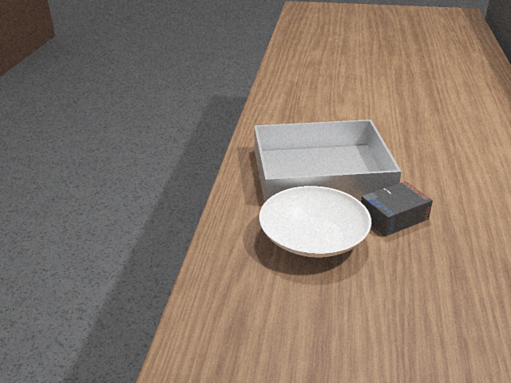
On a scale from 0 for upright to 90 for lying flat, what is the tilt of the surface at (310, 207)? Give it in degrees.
56
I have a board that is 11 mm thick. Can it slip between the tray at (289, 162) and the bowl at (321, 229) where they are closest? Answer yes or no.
No.
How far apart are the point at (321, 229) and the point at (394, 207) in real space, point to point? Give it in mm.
125
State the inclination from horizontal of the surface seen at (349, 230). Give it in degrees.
33
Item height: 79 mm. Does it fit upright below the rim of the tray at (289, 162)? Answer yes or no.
No.
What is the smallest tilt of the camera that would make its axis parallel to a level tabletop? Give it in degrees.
34
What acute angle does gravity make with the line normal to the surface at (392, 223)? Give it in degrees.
90
